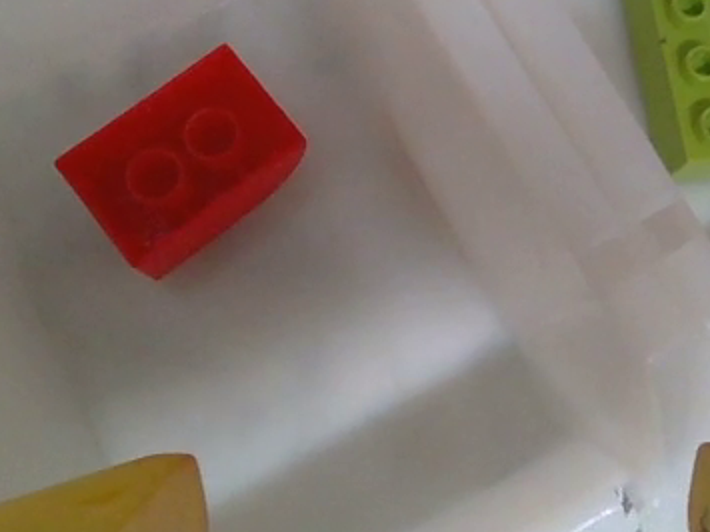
Prompt: To separate the red two-stud brick located at (183, 157) from the gripper, is it good advice to move the red two-stud brick located at (183, 157) toward the camera image's right?
Response: no

Prompt: Suppose a robot must pull the red two-stud brick located at (183, 157), not push it, so it lines up with the image centre. Which side of the red two-stud brick located at (183, 157) should the gripper hold, right or left?
Response: right

